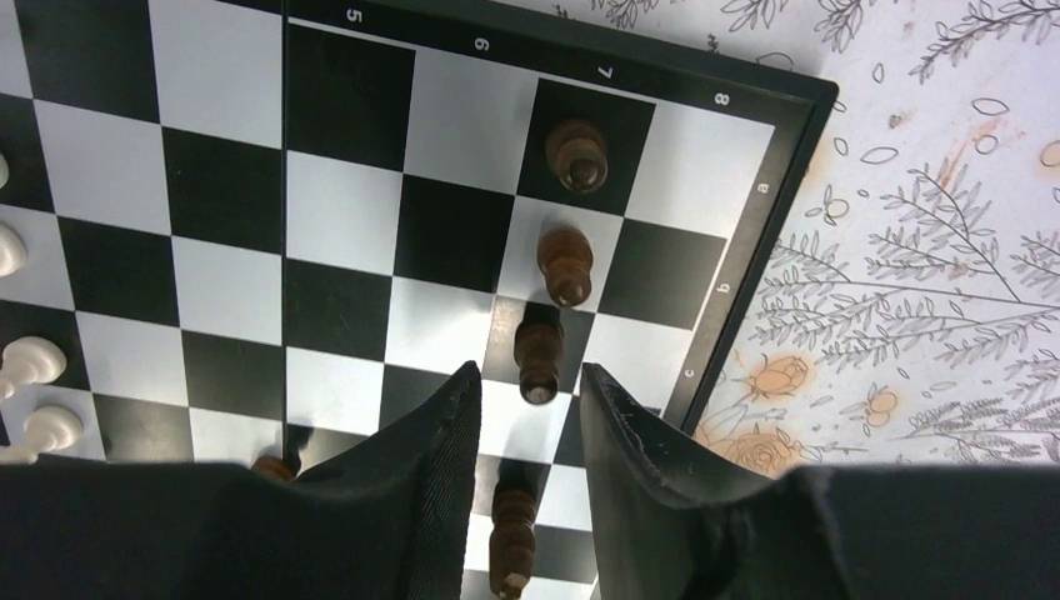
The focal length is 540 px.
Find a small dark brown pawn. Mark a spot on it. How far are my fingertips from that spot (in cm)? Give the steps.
Where the fingertips would meet: at (532, 372), depth: about 14.9 cm
Small dark brown pawn: at (575, 149), depth: about 13.9 cm
Forward = object depth - fingertip depth = 13.9 - 14.9 = -1.0 cm
Right of the fingertips: about 1.1 cm
Down from the fingertips: about -5.9 cm
Straight-line distance = sqrt(forward^2 + right^2 + down^2) = sqrt((-1.0)^2 + 1.1^2 + (-5.9)^2) = 6.1 cm
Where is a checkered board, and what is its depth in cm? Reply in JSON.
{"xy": [285, 196], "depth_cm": 15.1}
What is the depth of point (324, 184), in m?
0.149
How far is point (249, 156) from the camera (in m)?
0.146
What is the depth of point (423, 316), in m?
0.168
